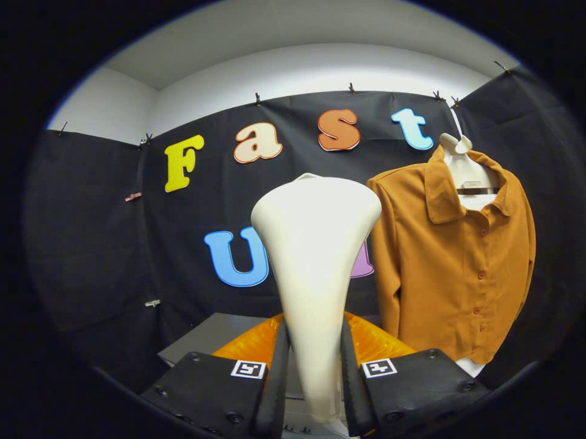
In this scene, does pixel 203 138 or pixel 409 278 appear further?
pixel 203 138

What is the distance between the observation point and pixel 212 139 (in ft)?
3.048

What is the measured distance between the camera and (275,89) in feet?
2.996

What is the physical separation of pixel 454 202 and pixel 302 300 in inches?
12.08

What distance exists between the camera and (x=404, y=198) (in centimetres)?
30.7

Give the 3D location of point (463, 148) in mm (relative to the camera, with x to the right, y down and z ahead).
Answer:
(339, -176, 270)

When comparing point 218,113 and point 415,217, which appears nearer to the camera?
point 415,217

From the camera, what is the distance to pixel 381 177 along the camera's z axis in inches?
13.06

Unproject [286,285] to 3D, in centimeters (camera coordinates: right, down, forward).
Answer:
(-0.5, 4.7, 12.0)

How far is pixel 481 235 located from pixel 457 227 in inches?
2.60

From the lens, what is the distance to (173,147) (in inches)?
37.94

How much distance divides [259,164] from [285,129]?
9.18 inches

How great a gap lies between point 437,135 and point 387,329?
3.575 ft

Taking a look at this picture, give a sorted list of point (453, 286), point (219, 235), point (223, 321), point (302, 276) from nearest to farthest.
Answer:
point (302, 276) → point (453, 286) → point (223, 321) → point (219, 235)

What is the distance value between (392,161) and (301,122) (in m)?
0.485

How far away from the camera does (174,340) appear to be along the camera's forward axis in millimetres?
982

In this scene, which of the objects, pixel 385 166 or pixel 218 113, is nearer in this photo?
pixel 385 166

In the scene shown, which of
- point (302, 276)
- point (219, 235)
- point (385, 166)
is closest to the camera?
point (302, 276)

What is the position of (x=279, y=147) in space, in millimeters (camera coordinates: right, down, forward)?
(-71, -385, 881)

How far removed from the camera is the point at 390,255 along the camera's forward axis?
0.307m

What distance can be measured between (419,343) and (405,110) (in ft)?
3.820

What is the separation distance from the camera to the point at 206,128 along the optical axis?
36.92 inches

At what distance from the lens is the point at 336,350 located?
9.7 cm
